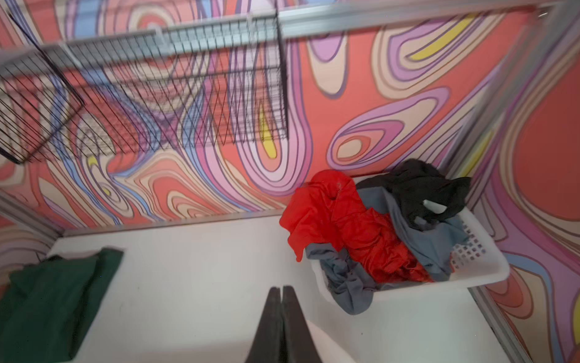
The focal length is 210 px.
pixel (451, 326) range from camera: 43 cm
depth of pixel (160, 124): 44 cm
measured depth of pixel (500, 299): 48 cm
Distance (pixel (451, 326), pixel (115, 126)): 80 cm
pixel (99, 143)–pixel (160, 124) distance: 16 cm
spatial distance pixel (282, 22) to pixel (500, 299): 68 cm
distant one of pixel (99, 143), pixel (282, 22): pixel (99, 143)
